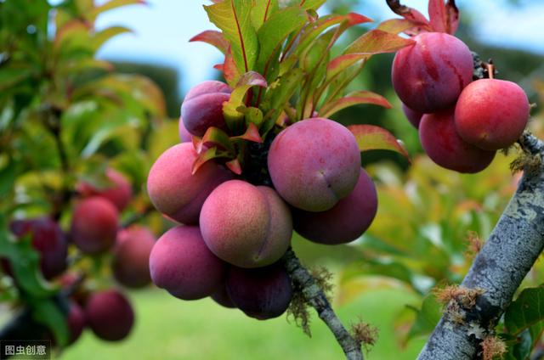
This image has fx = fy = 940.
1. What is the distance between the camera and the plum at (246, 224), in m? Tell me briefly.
The range from the camera to the plum at (246, 224) is 0.505 metres.
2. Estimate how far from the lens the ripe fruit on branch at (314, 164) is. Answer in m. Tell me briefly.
The ripe fruit on branch at (314, 164) is at a depth of 0.506 metres.
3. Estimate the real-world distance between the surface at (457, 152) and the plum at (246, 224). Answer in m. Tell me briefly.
distance from the surface at (457, 152) to the plum at (246, 224) is roughly 0.135 metres
